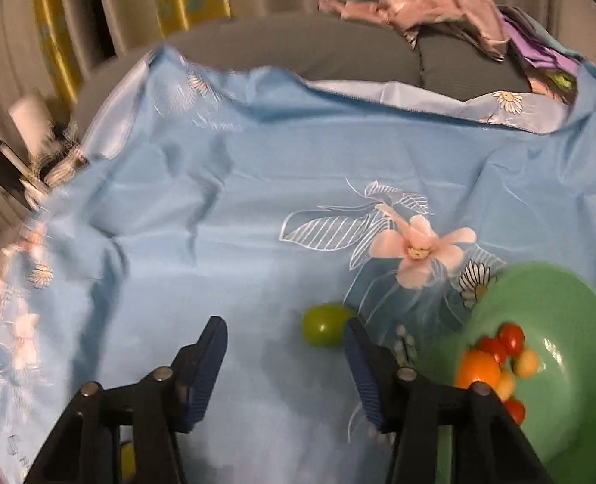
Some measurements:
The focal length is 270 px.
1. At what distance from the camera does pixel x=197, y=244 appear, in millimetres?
239 millimetres or so.
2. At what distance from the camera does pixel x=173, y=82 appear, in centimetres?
Around 38.2 centimetres.
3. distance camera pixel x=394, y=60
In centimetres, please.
Maybe 37.2 centimetres.
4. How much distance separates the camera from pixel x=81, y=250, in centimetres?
Estimated at 25.2 centimetres.
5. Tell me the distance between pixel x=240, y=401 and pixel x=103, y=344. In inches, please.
About 6.0 inches.
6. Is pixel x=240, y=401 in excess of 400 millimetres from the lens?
No.
